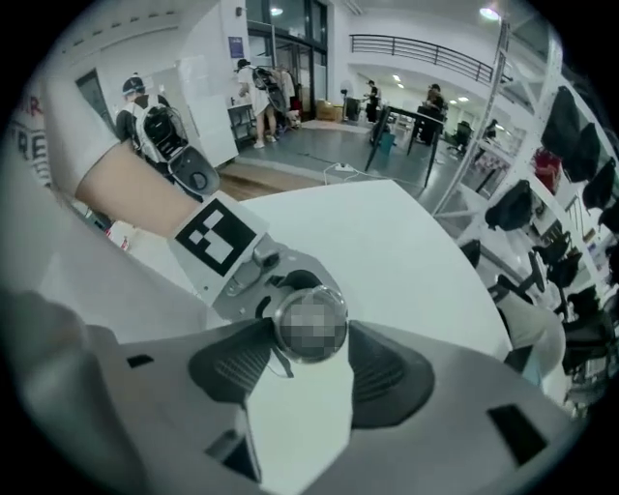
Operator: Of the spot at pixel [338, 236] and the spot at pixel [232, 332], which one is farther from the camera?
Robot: The spot at pixel [338, 236].
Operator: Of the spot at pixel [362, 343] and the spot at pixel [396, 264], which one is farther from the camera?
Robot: The spot at pixel [396, 264].
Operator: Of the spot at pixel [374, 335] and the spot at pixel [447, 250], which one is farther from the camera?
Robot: The spot at pixel [447, 250].
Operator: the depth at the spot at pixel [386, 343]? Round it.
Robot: 7 centimetres.
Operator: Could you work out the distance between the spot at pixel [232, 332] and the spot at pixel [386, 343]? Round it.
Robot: 9 centimetres.
